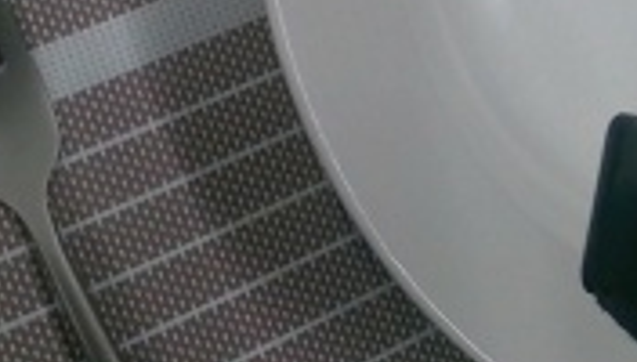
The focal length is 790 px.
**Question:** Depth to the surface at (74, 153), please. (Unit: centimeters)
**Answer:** 15.2 cm.

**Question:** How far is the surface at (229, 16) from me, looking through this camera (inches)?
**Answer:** 6.4 in.

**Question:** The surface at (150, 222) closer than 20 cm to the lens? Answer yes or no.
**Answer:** Yes.

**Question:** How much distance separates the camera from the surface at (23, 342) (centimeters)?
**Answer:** 15.0 cm.

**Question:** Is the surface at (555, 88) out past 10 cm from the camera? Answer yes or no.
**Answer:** Yes.

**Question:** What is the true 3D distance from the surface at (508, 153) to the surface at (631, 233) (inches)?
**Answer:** 2.9 in.

